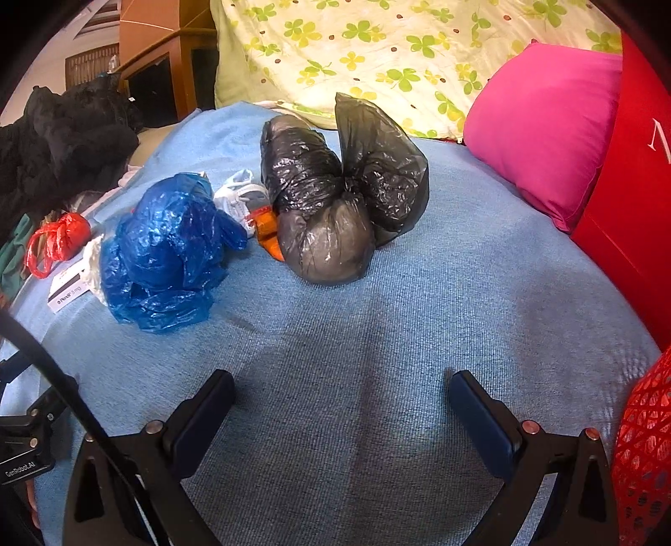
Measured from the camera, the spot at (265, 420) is 9.6 cm away.
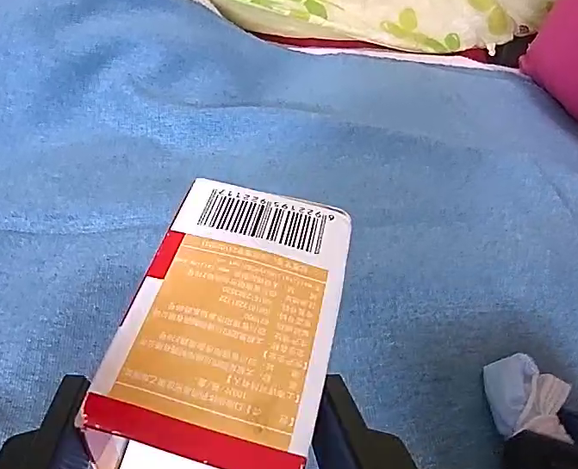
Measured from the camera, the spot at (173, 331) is 10.7 cm away.
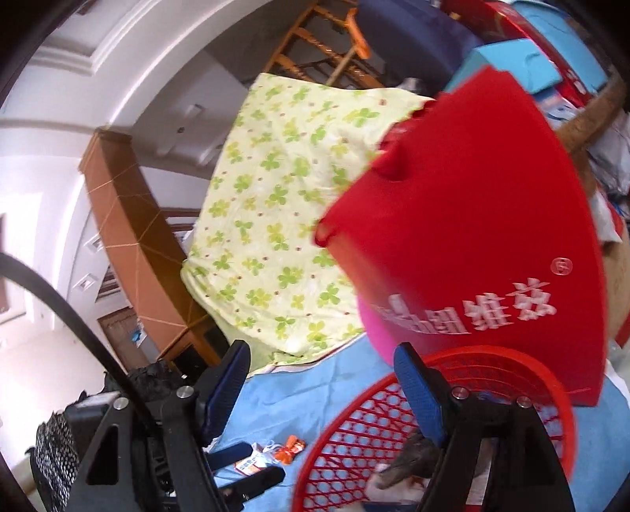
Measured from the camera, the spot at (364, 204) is 18.9 cm away.
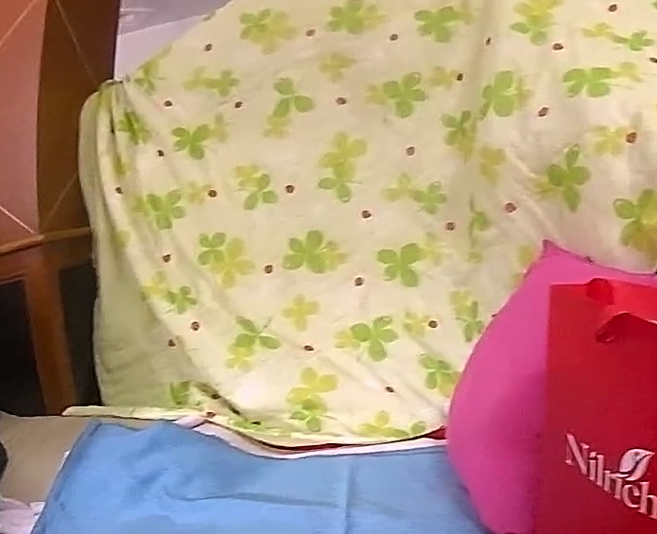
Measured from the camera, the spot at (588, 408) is 45.9 cm away.
